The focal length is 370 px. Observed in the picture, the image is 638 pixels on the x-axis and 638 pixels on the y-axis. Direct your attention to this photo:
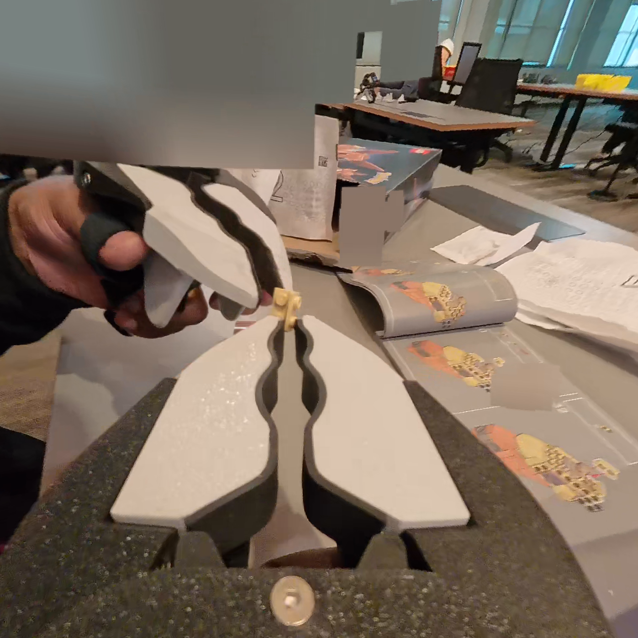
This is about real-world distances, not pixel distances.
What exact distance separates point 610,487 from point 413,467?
228 mm

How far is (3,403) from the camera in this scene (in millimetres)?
1231

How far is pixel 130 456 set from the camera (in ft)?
0.227

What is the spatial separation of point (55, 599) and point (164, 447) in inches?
1.14

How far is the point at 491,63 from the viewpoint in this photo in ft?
10.071

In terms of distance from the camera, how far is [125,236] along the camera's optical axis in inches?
6.00

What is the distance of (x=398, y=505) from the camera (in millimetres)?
65

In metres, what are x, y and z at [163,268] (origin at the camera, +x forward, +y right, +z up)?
(0.161, -0.070, 0.022)

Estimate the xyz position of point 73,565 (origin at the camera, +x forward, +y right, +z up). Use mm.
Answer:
(51, -38, -38)

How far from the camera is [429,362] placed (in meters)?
0.308

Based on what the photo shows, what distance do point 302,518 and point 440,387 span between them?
0.483ft

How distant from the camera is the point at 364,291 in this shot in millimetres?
405

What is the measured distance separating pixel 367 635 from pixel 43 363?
1793 millimetres

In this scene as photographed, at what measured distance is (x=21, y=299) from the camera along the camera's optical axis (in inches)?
8.83

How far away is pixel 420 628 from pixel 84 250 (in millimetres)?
180

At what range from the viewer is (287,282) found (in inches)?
6.21

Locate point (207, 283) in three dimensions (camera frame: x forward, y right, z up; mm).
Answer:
(141, -44, 13)

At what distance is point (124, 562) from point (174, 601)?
0.042 ft
